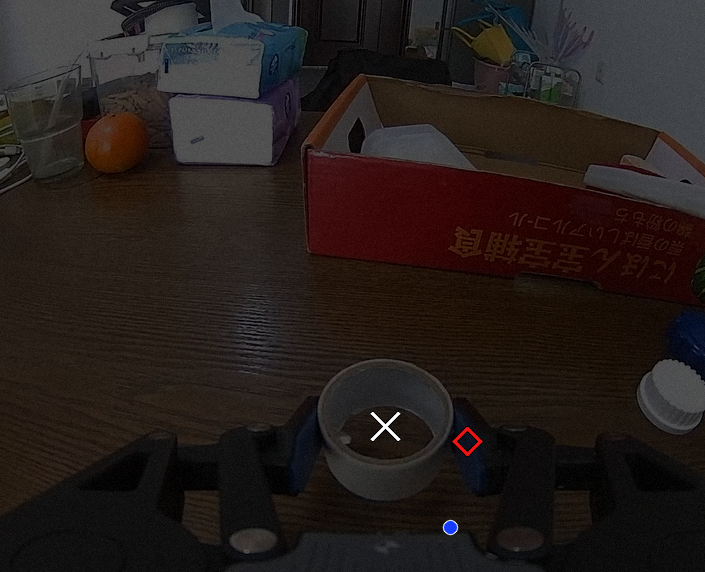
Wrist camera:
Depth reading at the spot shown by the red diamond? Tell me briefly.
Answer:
About 11.1 cm from the camera.
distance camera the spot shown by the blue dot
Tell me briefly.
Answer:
The spot shown by the blue dot sits about 14.6 cm away.
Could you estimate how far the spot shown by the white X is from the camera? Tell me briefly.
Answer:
Depth: 18.3 cm.
